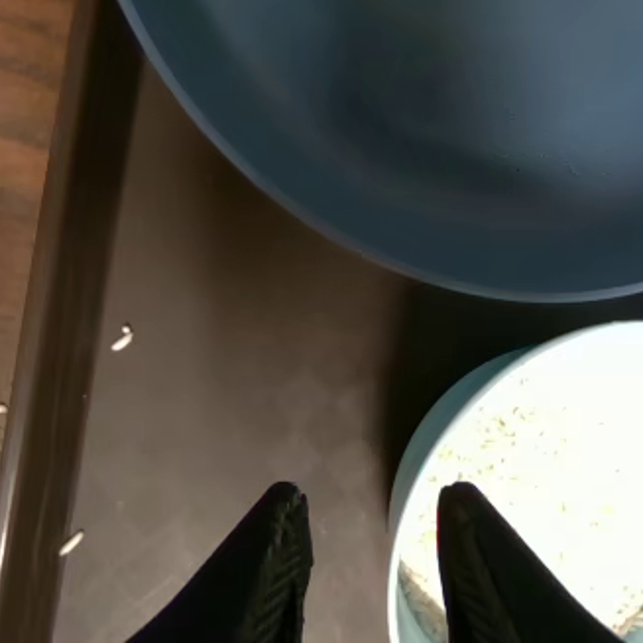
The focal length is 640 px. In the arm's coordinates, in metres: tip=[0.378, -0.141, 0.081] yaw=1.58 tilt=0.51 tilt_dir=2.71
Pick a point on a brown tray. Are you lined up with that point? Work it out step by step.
Brown tray: at (286, 368)
Going straight down, the gripper lands at: (290, 407)
Gap right in the image ~ -0.001 m
Gap up in the image ~ 0.011 m
Image right, in the arm's axes = (cos(yaw), sin(yaw)) = (cos(1.58), sin(1.58)) = (-0.009, 1.000)
Image up, in the arm's axes = (-sin(yaw), cos(yaw)) = (-1.000, -0.009)
Move = gap right * image right + gap up * image up = -0.001 * (-0.009, 1.000) + 0.011 * (-1.000, -0.009) = (-0.011, -0.001) m
Goal = tip + move = (0.378, -0.141) + (-0.011, -0.001) = (0.367, -0.142) m
Distance to move = sqrt((-0.011)**2 + (-0.001)**2) = 0.011 m
Lined up (within 0.02 m)? 0.011 < 0.02, so yes
